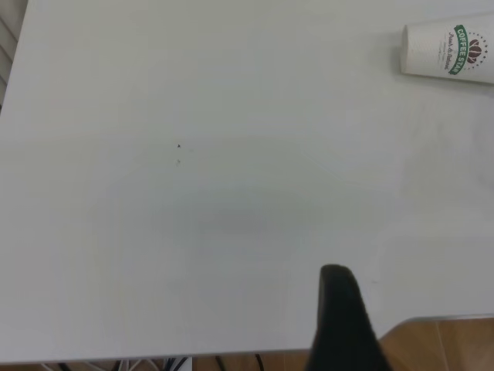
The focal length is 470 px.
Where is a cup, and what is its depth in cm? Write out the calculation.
Location: (451, 52)
Endpoints: (446, 19), (446, 79)
Size in the image = 79 - 19 = 60 px
Real size ≈ 6.7 cm
Distance from the camera = focal length · real size / size in the image = 470 · 6.7 / 60 = 52.5 cm
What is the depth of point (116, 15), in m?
0.644
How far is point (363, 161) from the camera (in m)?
0.542
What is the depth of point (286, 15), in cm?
64.1
